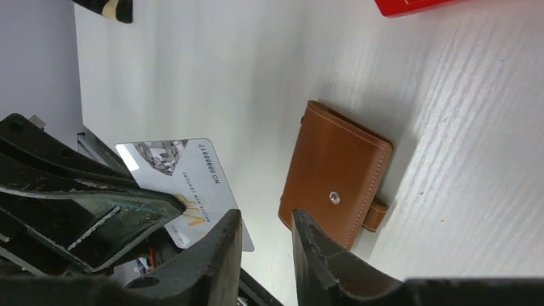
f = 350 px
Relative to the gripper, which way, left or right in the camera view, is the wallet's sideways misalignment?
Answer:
right
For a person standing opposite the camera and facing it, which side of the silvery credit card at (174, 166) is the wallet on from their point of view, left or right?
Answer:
left
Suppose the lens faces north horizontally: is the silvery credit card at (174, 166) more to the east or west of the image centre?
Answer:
west
